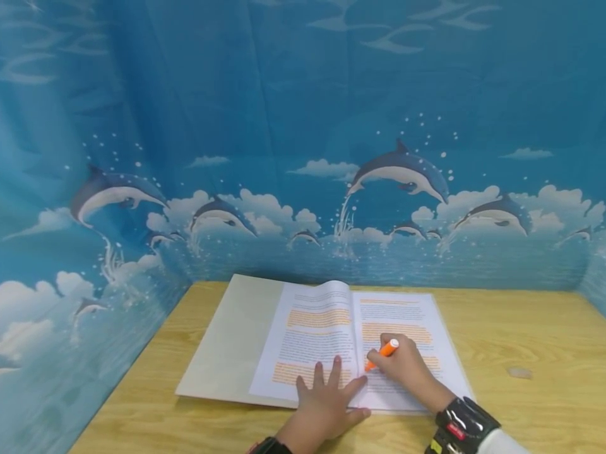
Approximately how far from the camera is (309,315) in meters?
0.670

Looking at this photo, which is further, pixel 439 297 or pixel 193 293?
pixel 193 293

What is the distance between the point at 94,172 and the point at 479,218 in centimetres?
72.8

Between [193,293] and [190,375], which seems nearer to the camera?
[190,375]

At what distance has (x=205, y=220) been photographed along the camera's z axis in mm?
696

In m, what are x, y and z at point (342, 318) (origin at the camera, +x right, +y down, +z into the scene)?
(0.086, 0.220, 0.643)

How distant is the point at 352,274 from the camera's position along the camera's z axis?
0.747 m

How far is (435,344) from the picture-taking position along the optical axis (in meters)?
0.594

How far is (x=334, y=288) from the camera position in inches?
28.25

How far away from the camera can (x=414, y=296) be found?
2.373ft

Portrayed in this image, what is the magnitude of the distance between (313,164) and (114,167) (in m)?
0.365

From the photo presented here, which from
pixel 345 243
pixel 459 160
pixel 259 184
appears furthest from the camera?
pixel 345 243

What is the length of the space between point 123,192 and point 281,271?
39.5 cm

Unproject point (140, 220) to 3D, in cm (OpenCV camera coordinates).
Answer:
(-33.7, -1.5, 65.4)

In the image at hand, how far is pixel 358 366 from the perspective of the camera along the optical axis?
56.0 centimetres

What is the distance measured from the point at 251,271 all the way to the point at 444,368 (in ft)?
1.655

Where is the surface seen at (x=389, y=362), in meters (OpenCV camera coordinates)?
(0.141, 0.246, 0.482)

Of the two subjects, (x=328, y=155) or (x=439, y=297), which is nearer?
(x=328, y=155)

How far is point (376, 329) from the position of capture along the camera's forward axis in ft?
2.084

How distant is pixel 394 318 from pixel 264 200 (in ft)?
1.333

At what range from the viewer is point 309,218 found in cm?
64.4

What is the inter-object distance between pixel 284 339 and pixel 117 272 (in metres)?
0.350

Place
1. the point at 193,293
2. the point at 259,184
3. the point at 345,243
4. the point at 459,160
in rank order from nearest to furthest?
the point at 459,160
the point at 259,184
the point at 345,243
the point at 193,293
